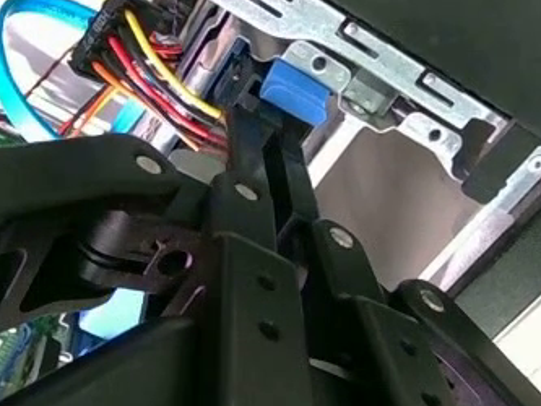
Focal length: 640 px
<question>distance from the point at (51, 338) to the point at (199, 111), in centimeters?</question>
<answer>About 23.0 centimeters apart.</answer>
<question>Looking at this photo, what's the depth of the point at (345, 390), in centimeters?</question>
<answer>9.4 centimeters, roughly.</answer>
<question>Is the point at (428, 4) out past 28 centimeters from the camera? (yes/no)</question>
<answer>No.</answer>
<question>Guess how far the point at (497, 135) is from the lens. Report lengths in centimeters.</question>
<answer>That's 15.8 centimeters.</answer>
